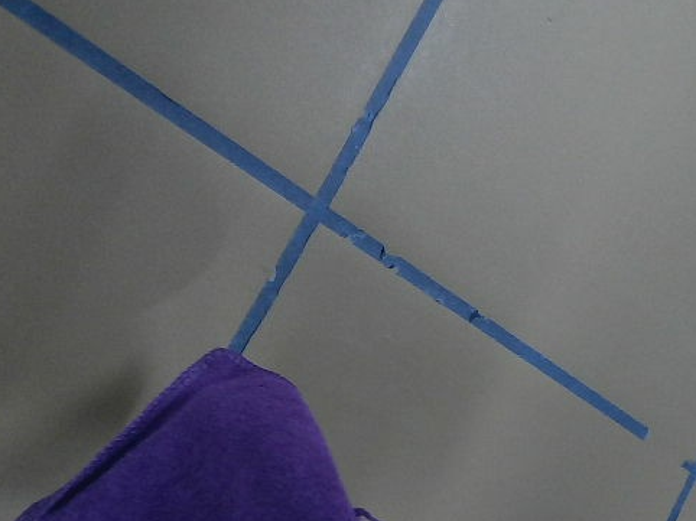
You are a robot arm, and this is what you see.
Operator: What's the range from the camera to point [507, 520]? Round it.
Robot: Around 0.46 meters
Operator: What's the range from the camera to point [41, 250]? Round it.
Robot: Around 0.32 meters
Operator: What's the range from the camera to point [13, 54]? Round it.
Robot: Around 0.31 meters
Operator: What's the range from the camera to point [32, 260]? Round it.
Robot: Around 0.32 meters
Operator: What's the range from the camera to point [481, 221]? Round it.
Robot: Around 0.43 meters
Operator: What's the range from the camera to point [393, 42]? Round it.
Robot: Around 0.39 meters
